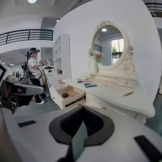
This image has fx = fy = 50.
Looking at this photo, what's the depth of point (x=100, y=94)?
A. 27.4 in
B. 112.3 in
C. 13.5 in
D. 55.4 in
C.
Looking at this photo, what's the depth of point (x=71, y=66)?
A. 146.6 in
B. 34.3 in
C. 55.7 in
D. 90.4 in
C.
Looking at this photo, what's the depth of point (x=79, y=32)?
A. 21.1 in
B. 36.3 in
B.
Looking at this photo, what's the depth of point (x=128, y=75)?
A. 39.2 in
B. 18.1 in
B.
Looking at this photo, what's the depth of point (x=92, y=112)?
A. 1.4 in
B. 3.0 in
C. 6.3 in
B.
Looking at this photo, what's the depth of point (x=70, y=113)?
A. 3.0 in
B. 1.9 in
A.
